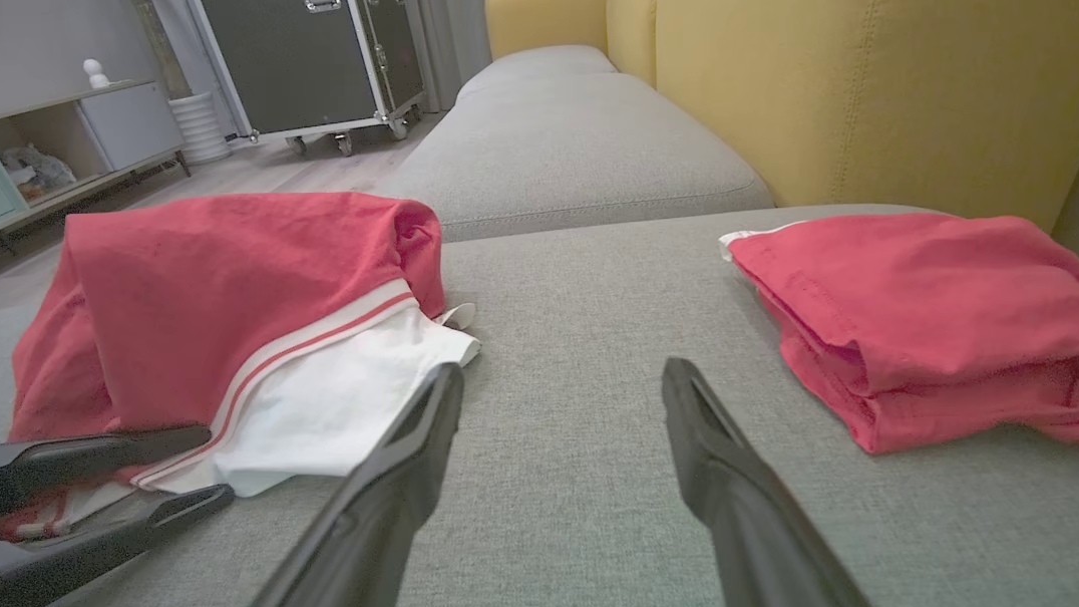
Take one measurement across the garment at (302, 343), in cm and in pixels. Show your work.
Real span ≈ 22.9 cm
Edge pixels: (16, 349), (475, 340)
Span in the image = sqrt((475 - 16)^2 + (349 - 340)^2) = 459 px
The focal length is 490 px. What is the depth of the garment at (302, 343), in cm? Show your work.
Distance = focal length * real span / span in the image = 490 * 22.9 / 459 = 24.4 cm
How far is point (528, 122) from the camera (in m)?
0.87
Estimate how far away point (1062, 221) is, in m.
0.58
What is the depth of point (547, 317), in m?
0.30
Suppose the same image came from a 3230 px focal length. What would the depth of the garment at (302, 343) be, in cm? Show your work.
Distance = focal length * real span / span in the image = 3230 * 22.9 / 459 = 161.1 cm
